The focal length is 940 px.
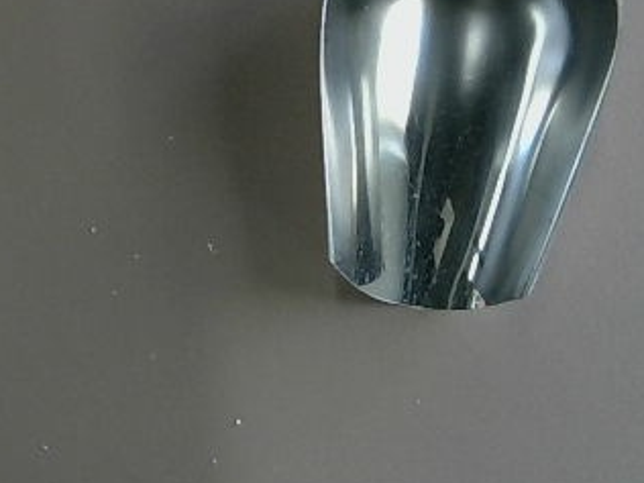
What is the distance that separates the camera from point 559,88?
310 millimetres

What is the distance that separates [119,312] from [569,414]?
0.16m

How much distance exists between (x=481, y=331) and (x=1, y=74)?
0.652 feet

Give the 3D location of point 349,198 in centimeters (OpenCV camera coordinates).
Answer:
(0.9, -1.5, 32.0)

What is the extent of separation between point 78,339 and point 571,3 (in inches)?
8.17

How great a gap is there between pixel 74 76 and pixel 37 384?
0.11 meters

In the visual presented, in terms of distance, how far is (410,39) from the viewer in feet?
1.04

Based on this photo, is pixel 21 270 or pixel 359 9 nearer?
pixel 359 9

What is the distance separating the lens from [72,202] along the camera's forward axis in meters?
0.34

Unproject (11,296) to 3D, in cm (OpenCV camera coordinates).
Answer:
(-11.3, 2.0, 34.4)

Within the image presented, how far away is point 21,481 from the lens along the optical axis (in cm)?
34.5

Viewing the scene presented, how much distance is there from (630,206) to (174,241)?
0.17 m

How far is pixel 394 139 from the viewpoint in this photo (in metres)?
0.32

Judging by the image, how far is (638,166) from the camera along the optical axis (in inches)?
13.35

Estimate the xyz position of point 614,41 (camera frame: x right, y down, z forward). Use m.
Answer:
(0.094, -0.064, 0.299)

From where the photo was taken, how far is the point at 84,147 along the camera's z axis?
34.2 cm

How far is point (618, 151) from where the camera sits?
33.9cm

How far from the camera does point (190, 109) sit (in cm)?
34.1

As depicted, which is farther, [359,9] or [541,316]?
[541,316]

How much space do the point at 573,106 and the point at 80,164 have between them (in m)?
0.17
